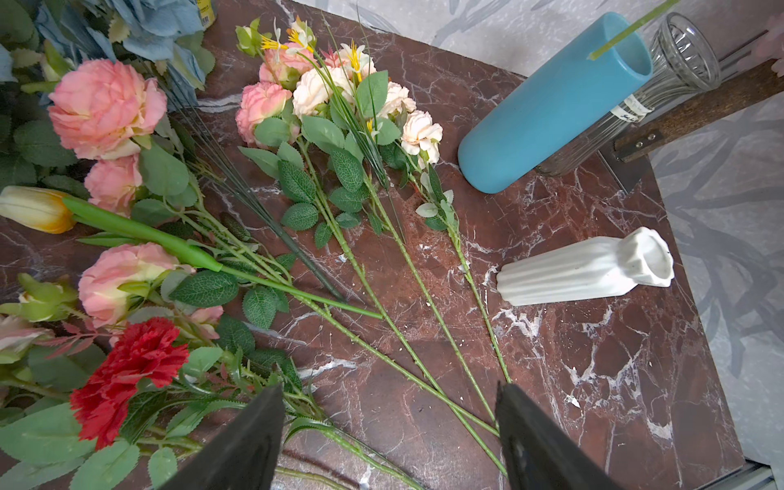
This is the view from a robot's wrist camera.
Q: From the camera's point of view, which is nearer: the blue vase at (573, 90) or the red flower?
A: The red flower.
Q: Looking at the blue vase at (573, 90), how wide is it?
A: 0.082 m.
